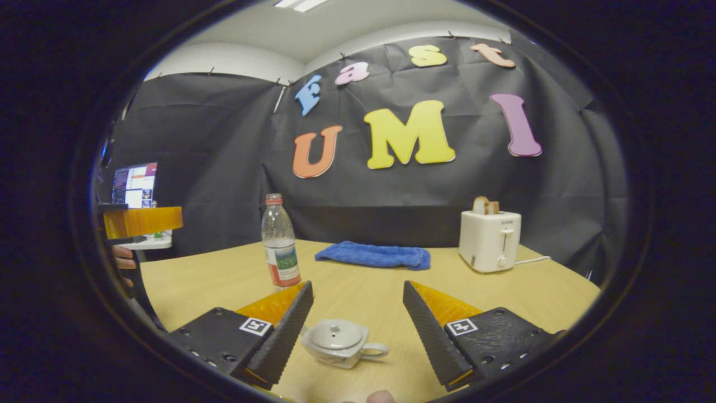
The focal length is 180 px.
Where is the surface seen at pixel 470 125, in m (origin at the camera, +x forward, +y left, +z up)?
(0.514, -0.417, 0.343)

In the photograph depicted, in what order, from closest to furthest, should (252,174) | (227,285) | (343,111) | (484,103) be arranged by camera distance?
(227,285), (484,103), (343,111), (252,174)

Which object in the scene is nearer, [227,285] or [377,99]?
[227,285]

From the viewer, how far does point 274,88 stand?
3.653ft

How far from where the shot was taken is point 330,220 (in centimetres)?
81.7

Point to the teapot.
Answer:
(338, 342)

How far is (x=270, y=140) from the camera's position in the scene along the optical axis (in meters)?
1.09

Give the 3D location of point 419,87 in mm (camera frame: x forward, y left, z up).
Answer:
(618, -277, 624)

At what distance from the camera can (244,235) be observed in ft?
3.11

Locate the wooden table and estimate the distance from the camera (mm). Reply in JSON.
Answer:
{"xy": [369, 297], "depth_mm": 322}

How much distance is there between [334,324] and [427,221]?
0.55 meters

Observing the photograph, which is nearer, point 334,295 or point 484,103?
point 334,295

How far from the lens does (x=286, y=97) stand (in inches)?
43.85

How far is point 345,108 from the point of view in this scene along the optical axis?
0.82 metres

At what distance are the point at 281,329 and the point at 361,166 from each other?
74.7 cm

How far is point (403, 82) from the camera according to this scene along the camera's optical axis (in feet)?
2.16

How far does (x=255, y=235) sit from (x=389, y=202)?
0.89m

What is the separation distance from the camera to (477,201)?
470 mm

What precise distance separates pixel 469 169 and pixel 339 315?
0.62 m
